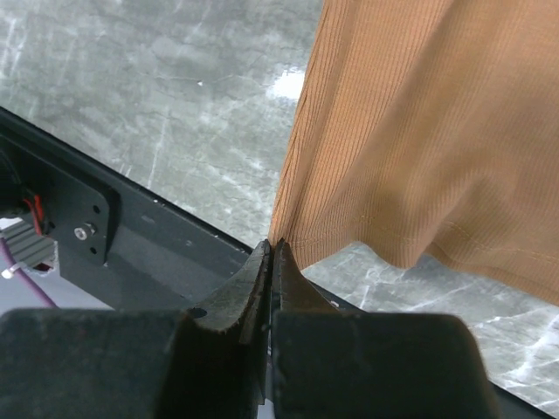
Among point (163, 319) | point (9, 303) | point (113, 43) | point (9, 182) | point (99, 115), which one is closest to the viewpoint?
point (163, 319)

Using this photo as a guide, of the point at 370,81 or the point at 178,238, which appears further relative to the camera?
the point at 178,238

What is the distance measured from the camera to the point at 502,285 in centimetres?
16.8

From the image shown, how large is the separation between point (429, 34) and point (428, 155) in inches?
1.87

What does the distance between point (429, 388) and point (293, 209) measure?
4.66 inches

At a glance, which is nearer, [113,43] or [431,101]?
[431,101]

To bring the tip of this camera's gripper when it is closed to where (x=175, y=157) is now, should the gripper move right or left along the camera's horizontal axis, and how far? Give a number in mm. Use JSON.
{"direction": "left", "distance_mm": 61}

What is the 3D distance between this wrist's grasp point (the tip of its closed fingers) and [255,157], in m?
0.060

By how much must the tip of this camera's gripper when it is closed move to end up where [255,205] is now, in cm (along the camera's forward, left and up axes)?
(5.1, 1.3, 2.0)

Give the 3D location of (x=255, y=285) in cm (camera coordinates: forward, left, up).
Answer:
(9.5, 0.9, -2.1)

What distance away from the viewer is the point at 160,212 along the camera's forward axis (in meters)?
0.228

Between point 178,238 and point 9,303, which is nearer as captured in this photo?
point 178,238

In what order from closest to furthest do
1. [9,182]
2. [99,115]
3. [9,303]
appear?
1. [99,115]
2. [9,182]
3. [9,303]

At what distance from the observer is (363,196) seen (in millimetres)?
163

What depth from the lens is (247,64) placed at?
0.545 ft

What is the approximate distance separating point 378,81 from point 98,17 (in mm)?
156

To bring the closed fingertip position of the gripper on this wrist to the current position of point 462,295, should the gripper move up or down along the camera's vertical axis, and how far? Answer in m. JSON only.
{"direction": "down", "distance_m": 0.027}

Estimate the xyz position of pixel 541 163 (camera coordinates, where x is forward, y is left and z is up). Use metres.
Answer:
(0.136, -0.102, 0.018)

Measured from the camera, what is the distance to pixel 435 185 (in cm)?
15.1

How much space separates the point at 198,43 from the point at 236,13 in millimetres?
25

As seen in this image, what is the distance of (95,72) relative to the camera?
20.0 cm

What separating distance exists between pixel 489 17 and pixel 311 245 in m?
0.111

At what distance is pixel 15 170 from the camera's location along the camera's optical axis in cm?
24.1

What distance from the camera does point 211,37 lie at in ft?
0.547

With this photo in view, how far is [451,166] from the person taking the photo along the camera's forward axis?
0.482 feet

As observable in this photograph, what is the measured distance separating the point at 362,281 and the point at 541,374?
0.342ft

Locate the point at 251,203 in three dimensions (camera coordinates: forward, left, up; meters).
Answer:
(0.200, 0.020, 0.002)
